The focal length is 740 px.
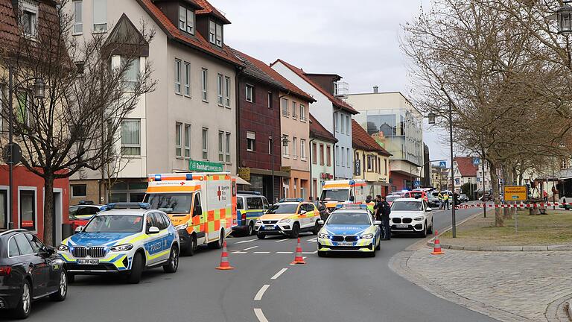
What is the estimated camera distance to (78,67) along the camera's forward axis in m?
23.2

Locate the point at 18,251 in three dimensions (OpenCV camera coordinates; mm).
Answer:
(-4333, 1465, 12055)

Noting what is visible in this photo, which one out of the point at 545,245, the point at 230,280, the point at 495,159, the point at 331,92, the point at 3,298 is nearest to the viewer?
the point at 3,298

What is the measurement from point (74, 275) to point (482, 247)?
13254 millimetres

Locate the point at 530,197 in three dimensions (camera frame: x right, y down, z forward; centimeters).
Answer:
(1798, 271, 5475)

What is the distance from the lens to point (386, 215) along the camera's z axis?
1190 inches

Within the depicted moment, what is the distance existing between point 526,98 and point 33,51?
15.1m

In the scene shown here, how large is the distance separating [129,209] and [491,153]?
2074 centimetres

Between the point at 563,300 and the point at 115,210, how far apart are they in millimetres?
10500

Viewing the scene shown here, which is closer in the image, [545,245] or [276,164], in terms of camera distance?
[545,245]

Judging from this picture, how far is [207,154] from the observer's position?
149 ft

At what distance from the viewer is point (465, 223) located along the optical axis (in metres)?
43.1

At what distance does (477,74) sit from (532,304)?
1760 centimetres

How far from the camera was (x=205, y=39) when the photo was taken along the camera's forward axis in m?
46.6

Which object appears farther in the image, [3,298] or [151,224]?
[151,224]

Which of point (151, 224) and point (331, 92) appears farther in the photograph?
point (331, 92)

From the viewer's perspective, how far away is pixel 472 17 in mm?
31078

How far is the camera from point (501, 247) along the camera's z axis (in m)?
23.7

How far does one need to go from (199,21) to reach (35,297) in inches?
1423

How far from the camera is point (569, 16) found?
17.7 m

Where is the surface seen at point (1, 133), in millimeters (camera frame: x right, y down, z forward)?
(-9472, -929, 24766)

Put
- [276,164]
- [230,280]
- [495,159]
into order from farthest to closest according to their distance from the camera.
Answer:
1. [276,164]
2. [495,159]
3. [230,280]

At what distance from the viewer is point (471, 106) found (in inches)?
1346
